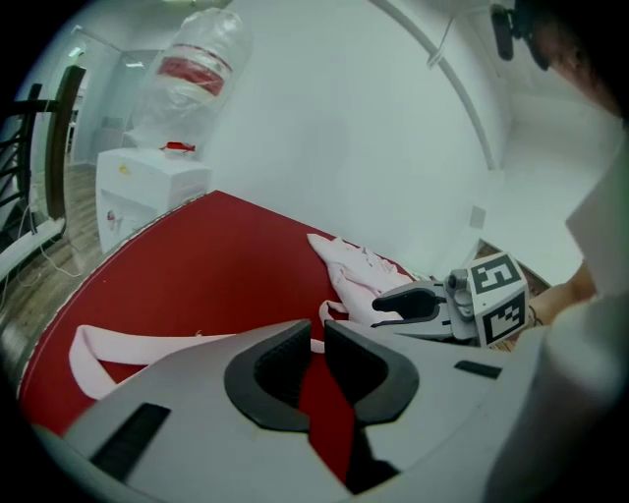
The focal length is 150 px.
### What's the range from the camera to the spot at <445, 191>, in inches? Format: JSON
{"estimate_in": 33.1}

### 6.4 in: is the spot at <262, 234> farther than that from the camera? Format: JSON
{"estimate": true}

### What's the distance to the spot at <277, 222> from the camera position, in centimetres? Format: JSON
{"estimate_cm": 53.5}

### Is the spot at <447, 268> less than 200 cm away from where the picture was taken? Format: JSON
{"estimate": true}

